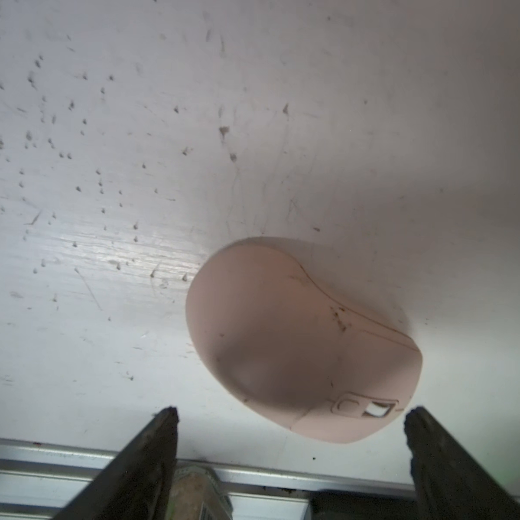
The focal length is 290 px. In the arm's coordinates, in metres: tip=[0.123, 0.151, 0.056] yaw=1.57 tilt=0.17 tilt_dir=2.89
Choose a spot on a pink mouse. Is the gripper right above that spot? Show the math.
Pink mouse: pixel (346, 392)
Where the gripper would land: (291, 335)
Offset right in the image ≈ 0.021 m
Offset up in the image ≈ -0.006 m
Image right, in the arm's axes = (cos(yaw), sin(yaw)) = (cos(1.57), sin(1.57)) = (0.001, 1.000)
Image up, in the arm's axes = (-sin(yaw), cos(yaw)) = (-1.000, 0.001)
Move = offset right × image right + offset up × image up = 0.021 × (0.001, 1.000) + (-0.006) × (-1.000, 0.001) = (0.006, 0.021) m
Goal = tip + move = (0.123, 0.151) + (0.006, 0.021) = (0.129, 0.172) m
Distance to move = √(0.006² + 0.021²) = 0.022 m
Lined up (within 0.02 m)? 0.022 ≥ 0.02, so no
